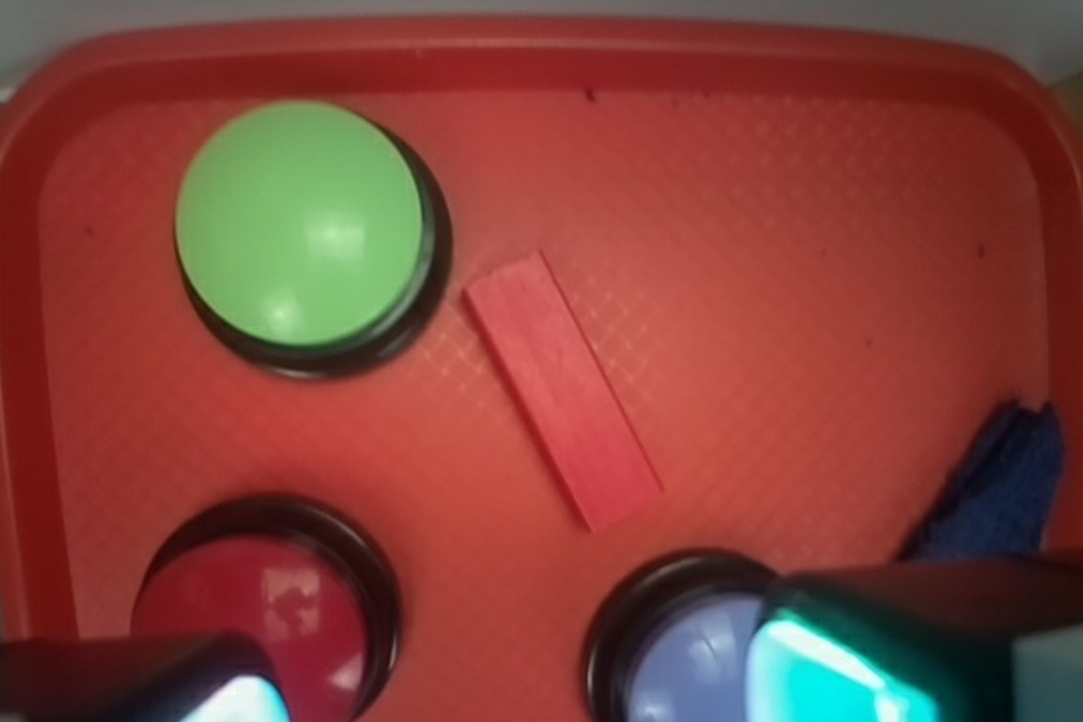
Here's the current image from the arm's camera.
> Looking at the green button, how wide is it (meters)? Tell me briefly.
Side to side, the width of the green button is about 0.069 m.
